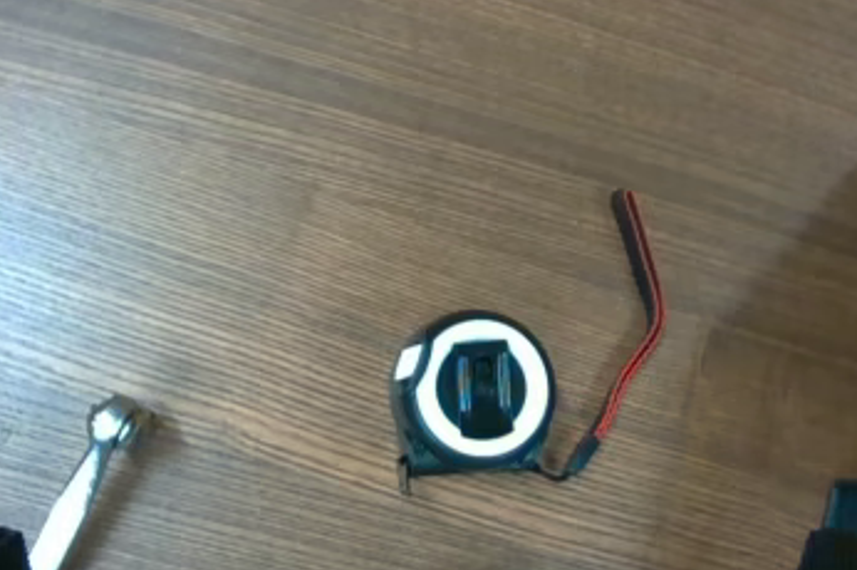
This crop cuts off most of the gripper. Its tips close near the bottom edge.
Checking alignment with the tape measure located at (471, 375): does the arm go left or right? -> My answer: right.
What depth does the camera see the tape measure located at (471, 375) at? I need it in meters. -> The tape measure located at (471, 375) sits about 0.262 meters away.
